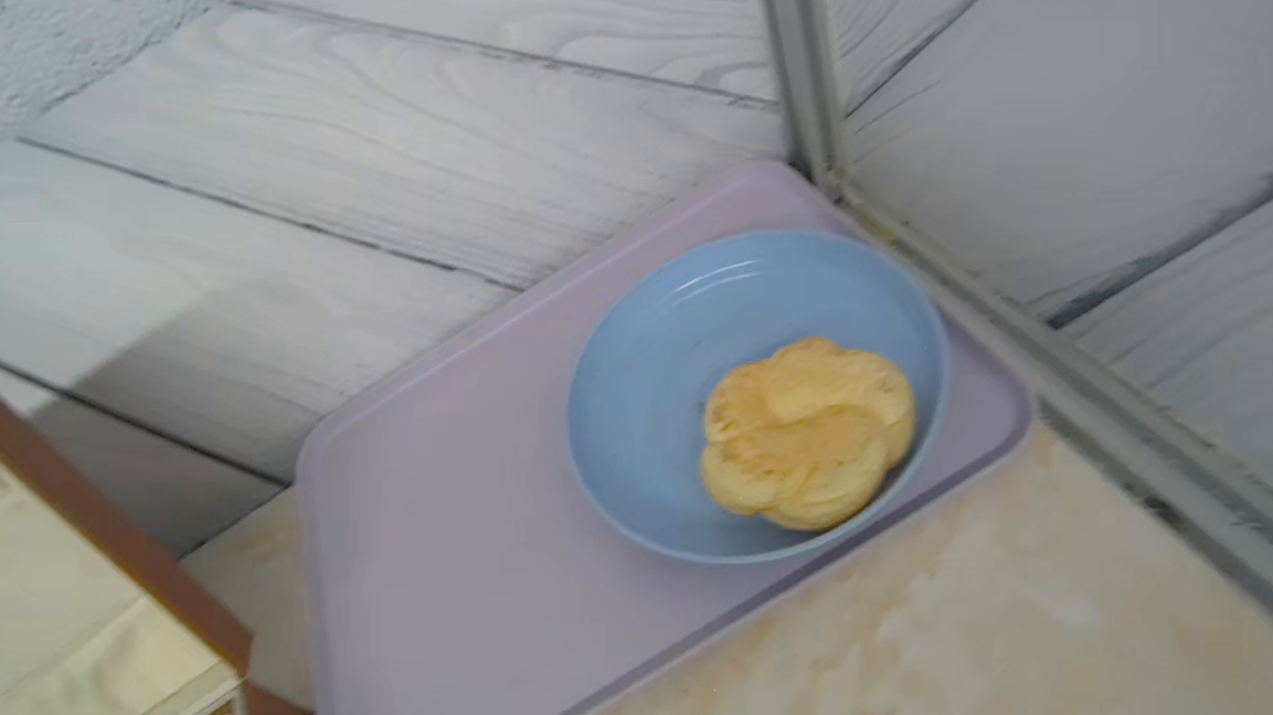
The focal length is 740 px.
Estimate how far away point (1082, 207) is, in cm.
35.7
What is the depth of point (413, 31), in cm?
39.3
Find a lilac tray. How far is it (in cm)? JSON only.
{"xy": [464, 586], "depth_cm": 39.4}
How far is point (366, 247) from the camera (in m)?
0.447
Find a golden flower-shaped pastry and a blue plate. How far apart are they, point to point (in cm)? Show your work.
Golden flower-shaped pastry: at (806, 429), depth ≈ 33.6 cm
Blue plate: at (646, 369), depth ≈ 42.7 cm
Offset in the image plane ≈ 7.0 cm
Depth offset = 42.7 - 33.6 = 9.1 cm
Distance = sqrt(offset in the image plane^2 + depth offset^2) = sqrt(7.0^2 + 9.1^2) = 11.5 cm
